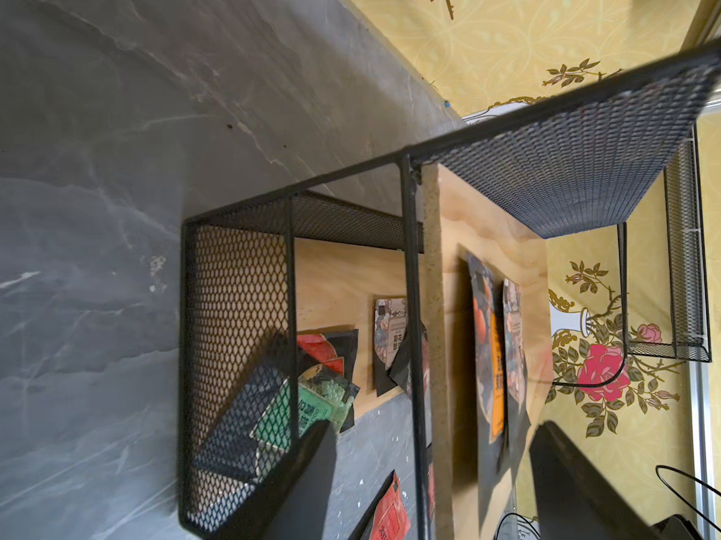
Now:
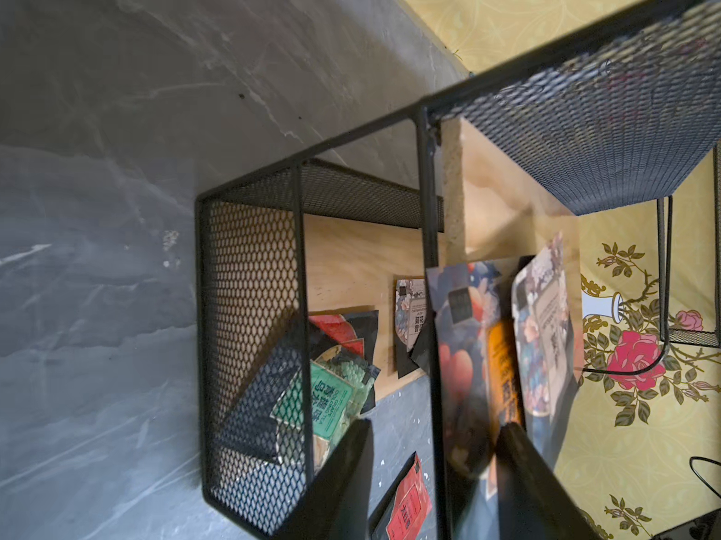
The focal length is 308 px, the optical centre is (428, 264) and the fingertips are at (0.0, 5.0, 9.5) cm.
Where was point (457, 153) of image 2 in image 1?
[435, 193]
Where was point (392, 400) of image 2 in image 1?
[371, 418]
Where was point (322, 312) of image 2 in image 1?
[303, 332]
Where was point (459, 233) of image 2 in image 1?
[437, 261]
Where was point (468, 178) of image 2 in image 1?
[444, 214]
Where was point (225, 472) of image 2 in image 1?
[205, 494]
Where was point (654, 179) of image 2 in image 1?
[607, 209]
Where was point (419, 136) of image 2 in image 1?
[403, 177]
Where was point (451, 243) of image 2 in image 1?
[430, 269]
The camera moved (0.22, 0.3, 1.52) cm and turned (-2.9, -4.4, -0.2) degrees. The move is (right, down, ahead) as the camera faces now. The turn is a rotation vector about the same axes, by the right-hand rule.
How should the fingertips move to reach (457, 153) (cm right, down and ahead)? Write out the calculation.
Match in image 1: (435, 193)
Lens distortion: small
Without the rotation = (435, 193) rotated by (2.9, 4.4, 0.2) degrees = (459, 176)
Disparity in y = 176 - 153 = 23 px
Pixels from centre = 176 - 264 = -88 px
Depth = (focal length · move down - pixels from centre · move ahead) / disparity = (308 · 0.3 - (-88) · 1.52) / 23 = (92.4 - (-133.76)) / 23 = 226.16 / 23 = 9.8 cm
Right of the camera ≈ 0.9 cm
Down from the camera ≈ -3.3 cm
From the fingertips = (right, down, depth) - fingertips = (0.9, -3.3, 9.8) - (0.0, 5.0, 9.5) = (0.9, -8.3, 0.3) cm
Would closing now pinch that exact spot? no
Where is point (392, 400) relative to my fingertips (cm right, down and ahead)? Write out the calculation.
Match in image 1: (371, 418)
Lens distortion: small
Without the rotation = (371, 418) rotated by (2.9, 4.4, 0.2) degrees = (396, 397)
Disparity in x = 396 - 392 = 4 px, too small to triangulate
Depth by eye ≈ 31.9 cm
Right of the camera ≈ -3.7 cm
Down from the camera ≈ 13.2 cm
From the fingertips = (right, down, depth) - fingertips = (-3.7, 13.2, 31.9) - (0.0, 5.0, 9.5) = (-3.7, 8.2, 22.4) cm
Would closing now pinch that exact spot? no
